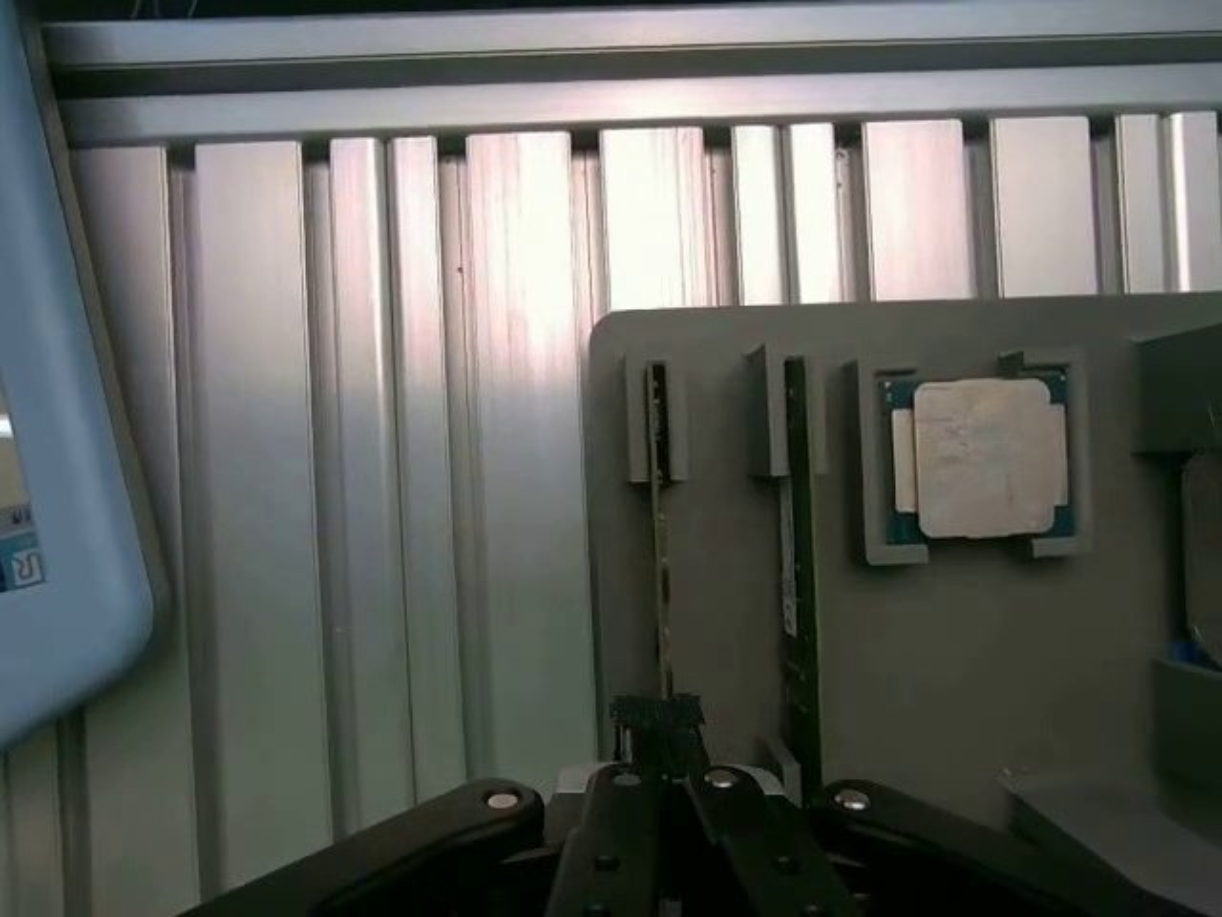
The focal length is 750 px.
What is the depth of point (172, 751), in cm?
21.7
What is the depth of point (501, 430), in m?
0.22
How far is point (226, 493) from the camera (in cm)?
21.9
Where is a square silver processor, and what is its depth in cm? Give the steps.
Pixel: (990, 434)
Opposite edges: (988, 378), (992, 537)
Apparent size = √((992 - 988)² + (537 - 378)²) = 159 px
Real size ≈ 4.3 cm
Depth = focal length × real size / apparent size = 750 × 4.3 / 159 = 20.3 cm
